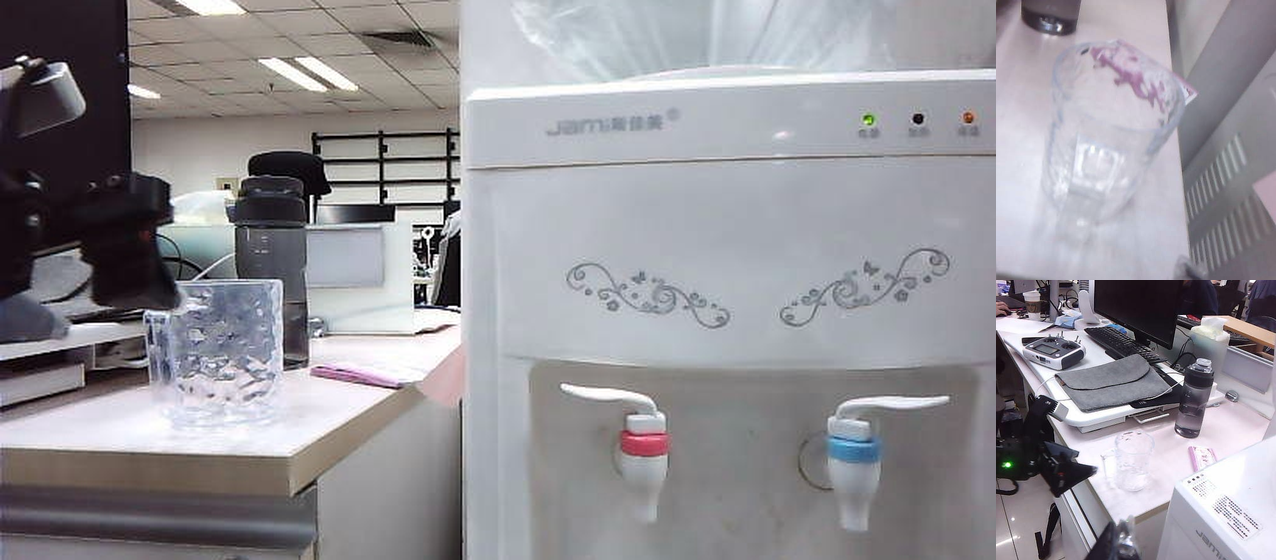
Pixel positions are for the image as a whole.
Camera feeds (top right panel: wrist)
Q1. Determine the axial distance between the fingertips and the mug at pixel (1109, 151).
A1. 65 mm

